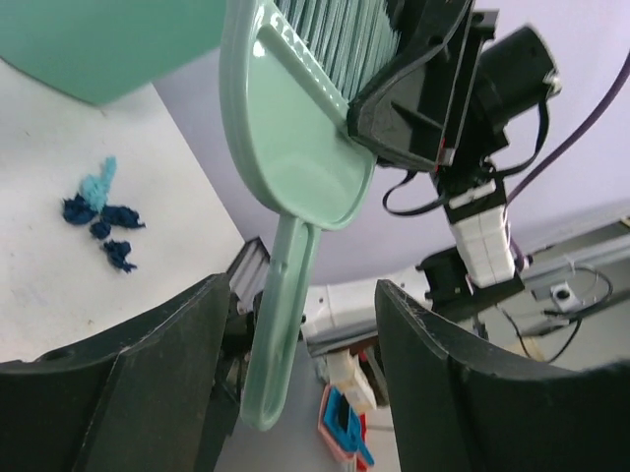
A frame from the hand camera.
larger camera distance the point at x=220, y=425 or the point at x=540, y=281	The point at x=540, y=281
camera range to the point at x=246, y=407	139 mm
estimated depth of the point at x=221, y=234	749 mm
the point at x=279, y=356 distance to camera	140 mm
the point at x=179, y=434 z-depth	97 mm
line length the point at x=540, y=281 to the point at x=351, y=361	471 mm
viewer distance to the point at x=351, y=361	978 mm
